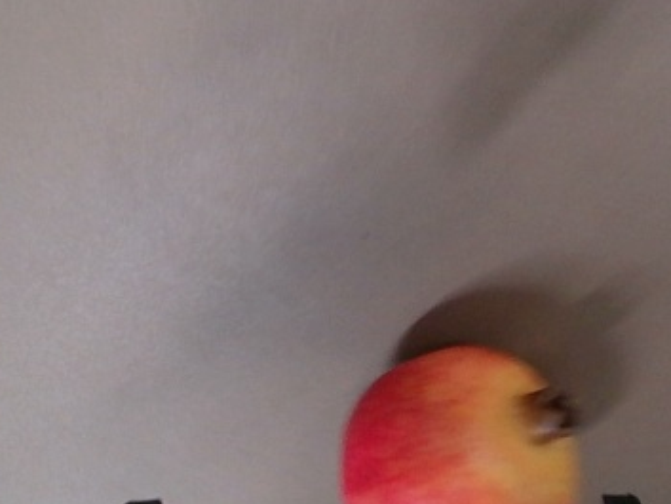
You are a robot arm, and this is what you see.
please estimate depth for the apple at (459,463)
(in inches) The distance from the camera to the apple at (459,463) is 8 in.
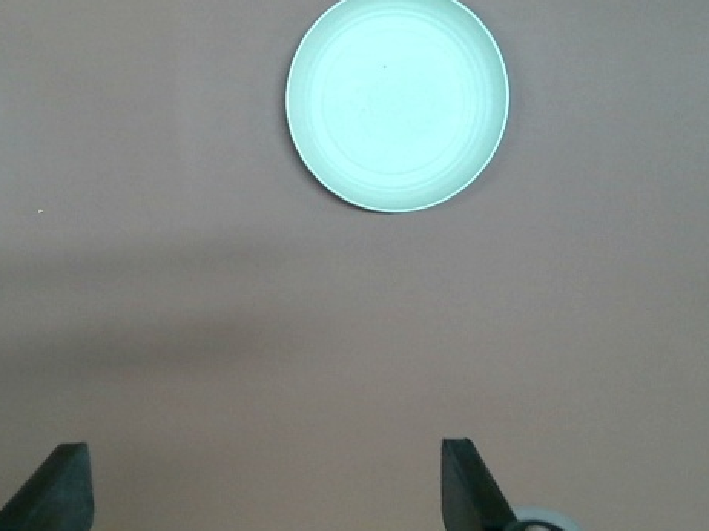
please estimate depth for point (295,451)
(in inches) The distance from the camera to point (295,451) is 27 in.
